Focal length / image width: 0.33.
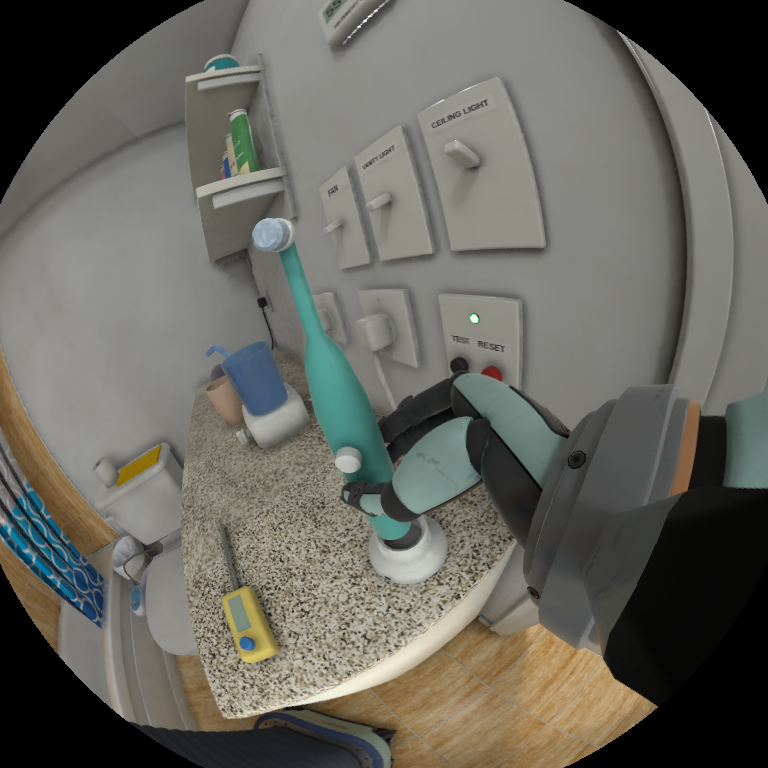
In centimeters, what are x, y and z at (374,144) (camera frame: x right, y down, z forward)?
(-0.8, -20.7, 15.2)

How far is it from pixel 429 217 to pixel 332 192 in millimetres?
144

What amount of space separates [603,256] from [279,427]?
1.461 feet

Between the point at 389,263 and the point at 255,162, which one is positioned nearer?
the point at 389,263

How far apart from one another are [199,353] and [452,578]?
1038 millimetres

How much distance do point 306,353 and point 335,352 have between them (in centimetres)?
1.3

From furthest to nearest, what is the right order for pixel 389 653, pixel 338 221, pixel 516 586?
pixel 516 586, pixel 338 221, pixel 389 653

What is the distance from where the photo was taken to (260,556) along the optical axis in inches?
8.65

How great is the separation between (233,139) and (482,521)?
27.35 inches

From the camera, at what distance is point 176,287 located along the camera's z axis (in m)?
0.677

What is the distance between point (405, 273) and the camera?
223 mm

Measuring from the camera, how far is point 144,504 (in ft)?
1.933

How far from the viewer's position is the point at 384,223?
0.200 m

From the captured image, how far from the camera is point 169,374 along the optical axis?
744mm

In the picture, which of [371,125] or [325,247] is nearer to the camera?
[371,125]

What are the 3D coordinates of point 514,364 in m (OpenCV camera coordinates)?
(0.093, -0.014, 0.165)

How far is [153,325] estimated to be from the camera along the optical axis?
0.658m

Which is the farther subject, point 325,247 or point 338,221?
point 325,247

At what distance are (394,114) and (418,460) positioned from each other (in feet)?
0.812

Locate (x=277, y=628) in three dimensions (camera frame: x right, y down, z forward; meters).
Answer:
(-0.099, 0.227, 0.144)

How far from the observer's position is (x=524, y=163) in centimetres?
8.7

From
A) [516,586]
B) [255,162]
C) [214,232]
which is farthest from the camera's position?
[214,232]

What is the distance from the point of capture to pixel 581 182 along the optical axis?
0.241ft
